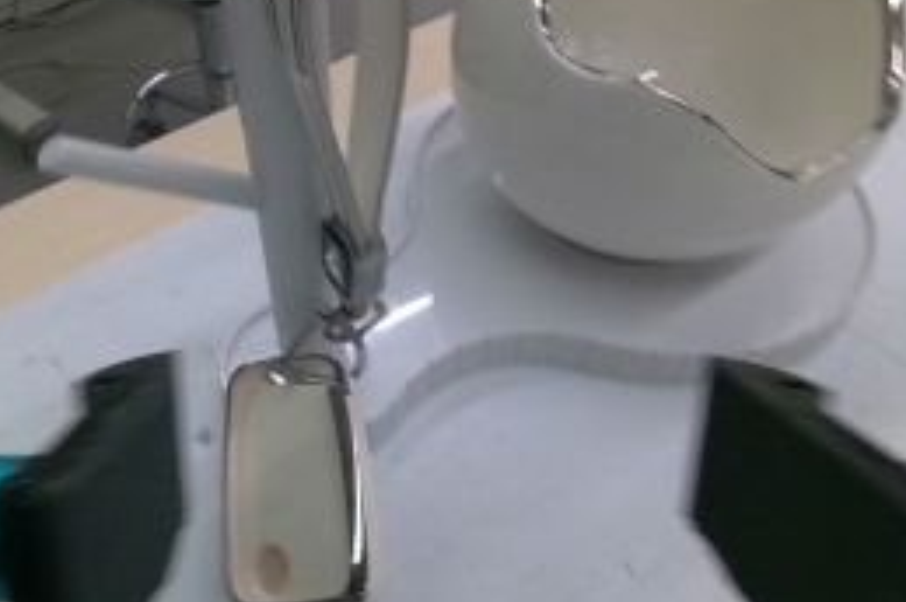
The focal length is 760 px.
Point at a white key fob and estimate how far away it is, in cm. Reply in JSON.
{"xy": [295, 484], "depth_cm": 20.3}
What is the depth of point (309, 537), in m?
0.19
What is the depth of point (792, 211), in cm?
21.4
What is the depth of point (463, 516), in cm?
21.4
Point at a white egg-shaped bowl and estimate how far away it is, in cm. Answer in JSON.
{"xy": [673, 106], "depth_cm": 18.6}
